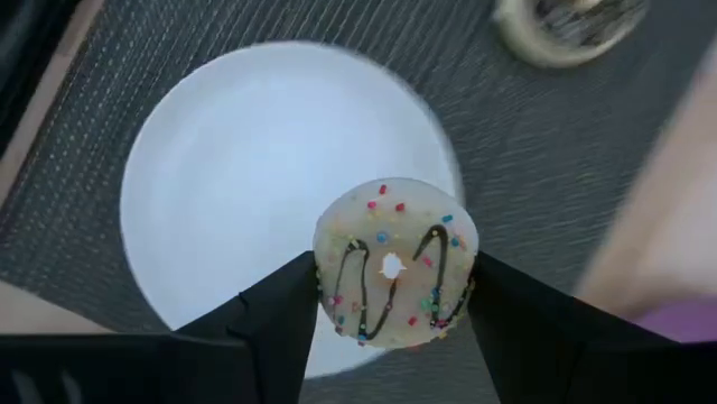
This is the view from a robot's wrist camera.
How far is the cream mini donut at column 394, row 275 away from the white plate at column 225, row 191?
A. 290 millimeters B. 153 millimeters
B.
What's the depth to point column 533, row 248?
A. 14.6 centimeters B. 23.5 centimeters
B.
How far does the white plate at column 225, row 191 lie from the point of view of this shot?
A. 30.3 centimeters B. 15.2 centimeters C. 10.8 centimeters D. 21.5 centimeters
D.
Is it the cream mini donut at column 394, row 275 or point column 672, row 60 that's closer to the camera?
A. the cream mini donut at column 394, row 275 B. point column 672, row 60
A.
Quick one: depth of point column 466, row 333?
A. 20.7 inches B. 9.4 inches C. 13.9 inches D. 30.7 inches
B.
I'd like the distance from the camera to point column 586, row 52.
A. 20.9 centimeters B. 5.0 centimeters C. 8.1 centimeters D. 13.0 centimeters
A.
